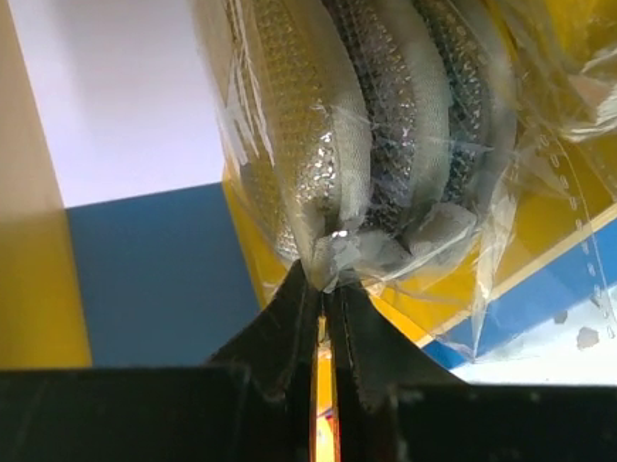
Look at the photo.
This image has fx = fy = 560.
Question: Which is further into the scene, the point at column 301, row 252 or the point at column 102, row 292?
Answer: the point at column 102, row 292

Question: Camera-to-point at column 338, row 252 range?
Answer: approximately 11.5 cm

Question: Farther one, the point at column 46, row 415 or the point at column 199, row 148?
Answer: the point at column 199, row 148

